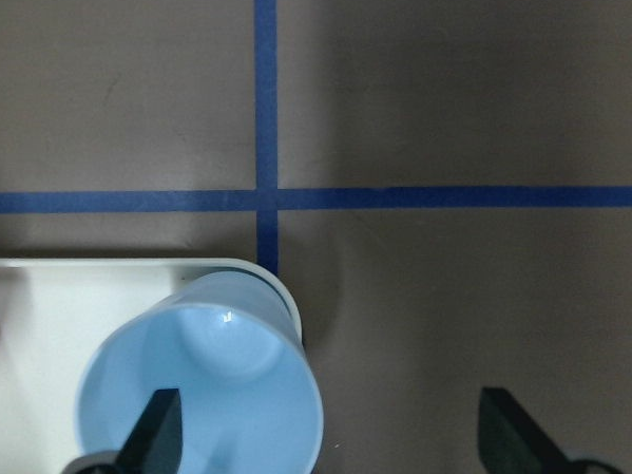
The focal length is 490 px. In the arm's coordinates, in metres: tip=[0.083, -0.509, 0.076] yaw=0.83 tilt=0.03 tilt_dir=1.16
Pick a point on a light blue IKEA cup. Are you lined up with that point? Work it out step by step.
Light blue IKEA cup: pixel (205, 390)
Where the gripper would land: (320, 324)
Gap right in the image ≈ -0.053 m
Gap up in the image ≈ -0.025 m
Image right, in the arm's axes = (cos(yaw), sin(yaw)) = (cos(0.83), sin(0.83)) = (0.675, 0.738)
Image up, in the arm's axes = (-sin(yaw), cos(yaw)) = (-0.738, 0.675)
Move = gap right × image right + gap up × image up = -0.053 × (0.675, 0.738) + (-0.025) × (-0.738, 0.675) = (-0.017, -0.056) m
Goal = tip + move = (0.083, -0.509) + (-0.017, -0.056) = (0.066, -0.565) m
Length of the move = √((-0.017)² + (-0.056)²) = 0.059 m
Lined up (within 0.02 m)? 0.059 ≥ 0.02, so no
